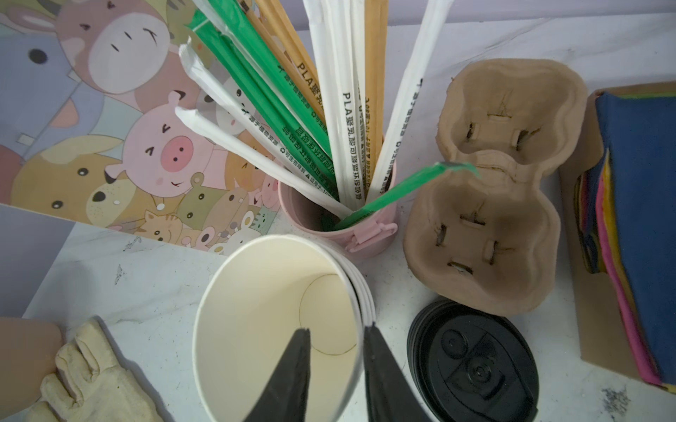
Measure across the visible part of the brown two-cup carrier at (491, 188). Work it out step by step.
True span ≈ 21.8 cm
Edges: (470, 307), (515, 58)
Apparent span = √((515 - 470)² + (307 - 58)²) = 253 px
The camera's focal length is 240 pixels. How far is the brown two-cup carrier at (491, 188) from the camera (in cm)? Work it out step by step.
Distance from the camera = focal length × true span / apparent span = 240 × 21.8 / 253 = 20.7 cm
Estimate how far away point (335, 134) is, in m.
0.182
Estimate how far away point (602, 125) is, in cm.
19.3
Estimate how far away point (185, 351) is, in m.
0.296
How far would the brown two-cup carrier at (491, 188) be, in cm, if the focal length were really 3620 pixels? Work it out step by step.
Distance from the camera = focal length × true span / apparent span = 3620 × 21.8 / 253 = 311.9 cm
